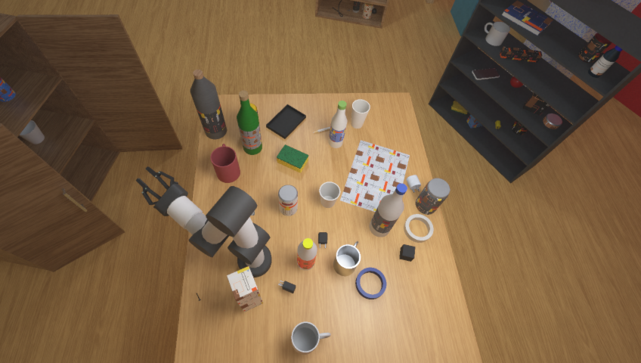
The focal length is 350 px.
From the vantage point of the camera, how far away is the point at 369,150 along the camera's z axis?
4.678 feet

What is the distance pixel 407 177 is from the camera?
54.10 inches

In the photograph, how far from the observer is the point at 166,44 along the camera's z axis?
252.3cm

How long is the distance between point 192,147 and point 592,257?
7.762 ft

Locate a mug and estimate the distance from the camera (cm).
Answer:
(306, 337), 106.3 cm

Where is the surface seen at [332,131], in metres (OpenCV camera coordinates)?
(0.048, -0.193, 1.336)

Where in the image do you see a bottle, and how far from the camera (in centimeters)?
[306, 254], 104.3 centimeters

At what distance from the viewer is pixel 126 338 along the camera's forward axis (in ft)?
5.189

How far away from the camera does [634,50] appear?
1340 millimetres

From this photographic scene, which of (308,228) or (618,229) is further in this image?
(618,229)

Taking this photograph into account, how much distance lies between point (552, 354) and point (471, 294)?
435mm

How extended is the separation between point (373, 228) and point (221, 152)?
0.610m

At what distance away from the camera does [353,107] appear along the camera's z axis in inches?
55.75

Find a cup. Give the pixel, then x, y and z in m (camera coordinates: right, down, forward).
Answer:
(329, 193), at (0.032, 0.046, 1.296)

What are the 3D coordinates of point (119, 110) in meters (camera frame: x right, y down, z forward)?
(-1.008, -0.359, 1.752)

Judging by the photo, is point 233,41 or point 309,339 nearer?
point 309,339

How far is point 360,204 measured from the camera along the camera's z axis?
1.301 m

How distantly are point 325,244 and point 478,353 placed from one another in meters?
0.581

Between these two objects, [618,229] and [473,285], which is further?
[618,229]

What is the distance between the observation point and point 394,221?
3.682ft
